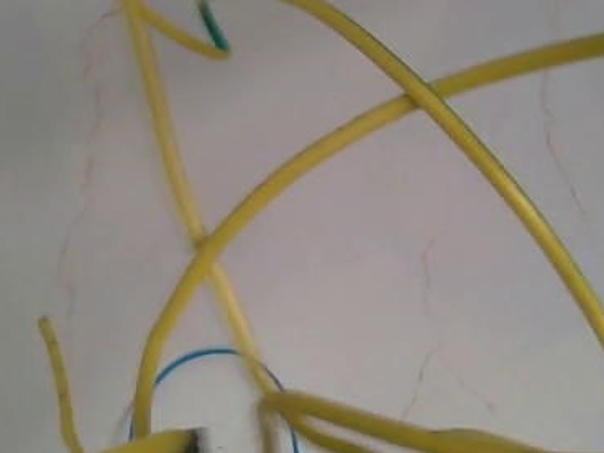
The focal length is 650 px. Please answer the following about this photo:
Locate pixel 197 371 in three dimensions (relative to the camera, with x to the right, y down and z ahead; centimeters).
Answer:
(-4.3, 6.0, 26.7)

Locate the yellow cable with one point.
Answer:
(503,187)

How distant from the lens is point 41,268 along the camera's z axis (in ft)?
0.896

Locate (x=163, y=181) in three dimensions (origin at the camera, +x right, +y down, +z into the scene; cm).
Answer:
(-6.5, -2.1, 30.5)

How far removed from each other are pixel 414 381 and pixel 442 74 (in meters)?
0.186

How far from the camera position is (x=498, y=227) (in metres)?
0.335

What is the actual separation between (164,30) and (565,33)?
259 mm

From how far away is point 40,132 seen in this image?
0.304m

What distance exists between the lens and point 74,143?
30.5 centimetres

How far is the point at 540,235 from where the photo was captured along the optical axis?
334mm

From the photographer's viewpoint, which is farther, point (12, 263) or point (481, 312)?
point (481, 312)

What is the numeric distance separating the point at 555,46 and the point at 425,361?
0.238m

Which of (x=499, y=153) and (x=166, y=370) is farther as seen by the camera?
(x=499, y=153)

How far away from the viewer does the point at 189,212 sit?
0.986 feet

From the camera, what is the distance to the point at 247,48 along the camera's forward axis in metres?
0.356

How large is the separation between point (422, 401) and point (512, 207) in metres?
0.121

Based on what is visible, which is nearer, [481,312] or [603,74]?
[481,312]

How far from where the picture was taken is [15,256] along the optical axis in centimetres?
27.3
